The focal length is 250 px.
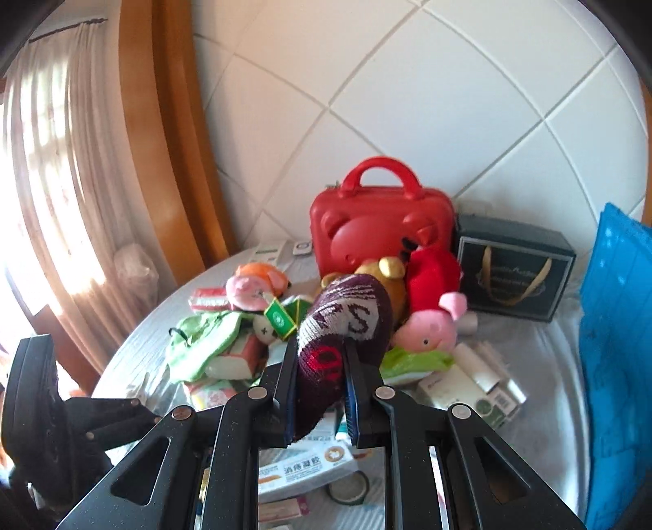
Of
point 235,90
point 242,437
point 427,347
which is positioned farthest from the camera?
point 235,90

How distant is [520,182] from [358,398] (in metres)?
0.709

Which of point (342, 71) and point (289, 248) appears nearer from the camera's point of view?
point (342, 71)

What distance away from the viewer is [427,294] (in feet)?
1.250

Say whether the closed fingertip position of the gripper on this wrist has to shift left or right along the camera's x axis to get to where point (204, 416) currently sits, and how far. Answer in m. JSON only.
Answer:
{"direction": "left", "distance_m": 0.039}

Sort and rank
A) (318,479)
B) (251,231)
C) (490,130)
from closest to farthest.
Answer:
(318,479) → (490,130) → (251,231)

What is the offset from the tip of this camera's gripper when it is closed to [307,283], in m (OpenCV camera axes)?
(-0.035, -0.025, 0.531)

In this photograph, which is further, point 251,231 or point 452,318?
point 251,231

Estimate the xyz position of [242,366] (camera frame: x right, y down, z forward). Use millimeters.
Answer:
(-120, 135, 359)

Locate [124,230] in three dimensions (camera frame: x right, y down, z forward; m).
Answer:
(-1.277, -0.316, 1.254)

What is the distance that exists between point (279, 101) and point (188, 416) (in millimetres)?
797

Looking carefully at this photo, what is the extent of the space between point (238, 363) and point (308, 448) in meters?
0.165

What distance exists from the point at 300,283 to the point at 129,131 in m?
0.975

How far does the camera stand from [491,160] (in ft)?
1.579

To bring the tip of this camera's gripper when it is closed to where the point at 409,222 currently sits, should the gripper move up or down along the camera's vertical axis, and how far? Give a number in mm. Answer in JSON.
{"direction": "up", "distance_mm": 136}

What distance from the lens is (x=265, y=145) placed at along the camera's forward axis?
2.346 feet

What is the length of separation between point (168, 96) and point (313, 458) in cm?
106.5

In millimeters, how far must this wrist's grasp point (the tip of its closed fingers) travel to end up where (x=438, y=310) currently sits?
302

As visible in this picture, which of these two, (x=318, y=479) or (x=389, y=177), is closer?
(x=318, y=479)

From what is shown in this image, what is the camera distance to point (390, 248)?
1.455 feet

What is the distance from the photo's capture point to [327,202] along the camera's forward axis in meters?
0.487

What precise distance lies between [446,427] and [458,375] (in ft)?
1.108

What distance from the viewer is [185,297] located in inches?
27.21

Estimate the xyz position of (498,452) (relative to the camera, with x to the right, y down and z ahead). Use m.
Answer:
(0.048, 0.047, 0.043)

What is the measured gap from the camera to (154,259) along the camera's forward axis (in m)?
1.284

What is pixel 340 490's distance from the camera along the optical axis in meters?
0.235

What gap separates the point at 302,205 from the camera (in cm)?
79.2
